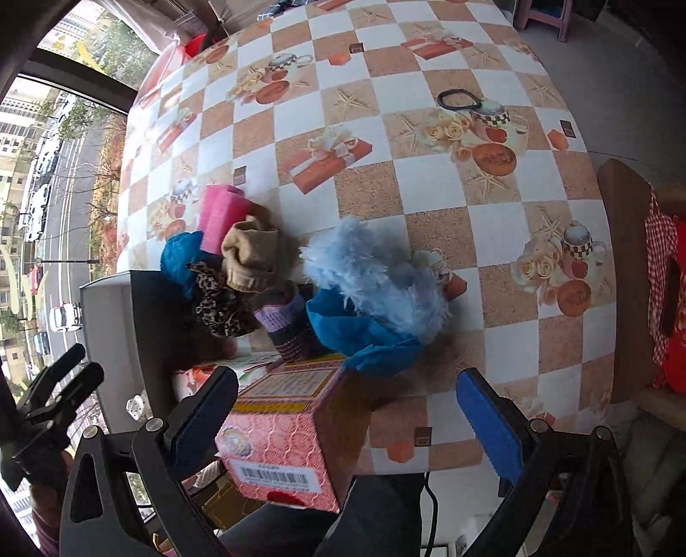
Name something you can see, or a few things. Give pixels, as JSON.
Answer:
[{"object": "black hair tie", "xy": [459, 100]}]

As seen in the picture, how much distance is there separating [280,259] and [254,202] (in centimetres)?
8.0

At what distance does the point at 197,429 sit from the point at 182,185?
0.376 m

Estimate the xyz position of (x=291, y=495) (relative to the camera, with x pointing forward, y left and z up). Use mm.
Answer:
(130, 35, -129)

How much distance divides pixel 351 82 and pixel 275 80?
0.375 ft

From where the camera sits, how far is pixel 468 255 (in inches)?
9.40

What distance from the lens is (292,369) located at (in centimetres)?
21.9

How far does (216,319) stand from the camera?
0.835 feet

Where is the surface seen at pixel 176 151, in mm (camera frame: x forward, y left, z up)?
(319, 276, 230)

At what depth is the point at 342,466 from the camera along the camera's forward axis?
5.75 inches

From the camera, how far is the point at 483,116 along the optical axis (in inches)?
8.68

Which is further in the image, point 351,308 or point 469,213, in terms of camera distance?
point 469,213

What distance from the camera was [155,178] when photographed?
0.331 m

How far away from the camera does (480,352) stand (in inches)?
9.46

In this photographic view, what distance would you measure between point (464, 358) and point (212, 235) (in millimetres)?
292

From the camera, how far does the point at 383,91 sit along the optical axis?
245mm

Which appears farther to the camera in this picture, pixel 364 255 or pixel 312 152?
pixel 312 152

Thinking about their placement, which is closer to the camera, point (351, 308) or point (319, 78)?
point (351, 308)
